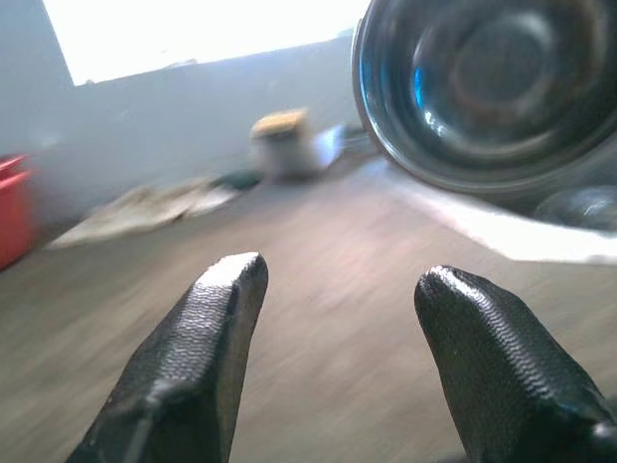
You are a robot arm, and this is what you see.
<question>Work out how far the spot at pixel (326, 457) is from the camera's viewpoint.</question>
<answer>Approximately 15.3cm.</answer>
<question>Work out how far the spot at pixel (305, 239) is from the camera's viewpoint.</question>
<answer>Approximately 36.7cm.</answer>
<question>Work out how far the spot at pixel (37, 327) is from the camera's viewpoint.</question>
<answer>Approximately 32.9cm.</answer>
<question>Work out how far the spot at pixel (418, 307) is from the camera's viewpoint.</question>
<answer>Approximately 10.5cm.</answer>
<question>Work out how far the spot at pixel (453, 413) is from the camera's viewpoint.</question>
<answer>Approximately 8.2cm.</answer>
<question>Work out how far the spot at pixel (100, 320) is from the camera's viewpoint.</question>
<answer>Approximately 31.4cm.</answer>
